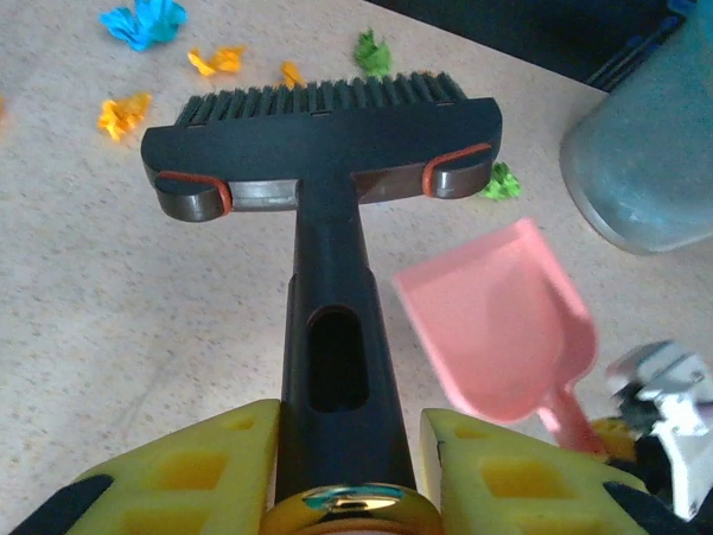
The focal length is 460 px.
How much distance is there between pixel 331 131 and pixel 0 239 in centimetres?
30.8

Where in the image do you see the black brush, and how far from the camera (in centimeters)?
(328, 133), 16.2 centimeters

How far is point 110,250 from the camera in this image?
361mm

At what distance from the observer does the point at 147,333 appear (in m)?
0.350

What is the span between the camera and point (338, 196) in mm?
138

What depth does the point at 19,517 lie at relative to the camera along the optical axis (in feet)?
0.932

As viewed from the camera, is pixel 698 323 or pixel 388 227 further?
pixel 698 323

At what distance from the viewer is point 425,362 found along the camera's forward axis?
0.434 metres

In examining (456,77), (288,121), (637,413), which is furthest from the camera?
(456,77)

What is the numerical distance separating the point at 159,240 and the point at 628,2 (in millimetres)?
645

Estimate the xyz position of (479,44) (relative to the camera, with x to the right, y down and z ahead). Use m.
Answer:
(0.175, -0.316, 0.650)

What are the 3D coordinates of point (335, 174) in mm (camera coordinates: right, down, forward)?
(-7, -30, 148)

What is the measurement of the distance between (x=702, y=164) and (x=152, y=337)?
551 mm

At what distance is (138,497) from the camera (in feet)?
0.196

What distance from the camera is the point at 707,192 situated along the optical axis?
49.2cm

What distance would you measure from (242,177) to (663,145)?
0.515m

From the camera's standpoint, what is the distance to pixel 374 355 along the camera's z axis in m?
0.094

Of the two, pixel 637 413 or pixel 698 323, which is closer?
pixel 637 413
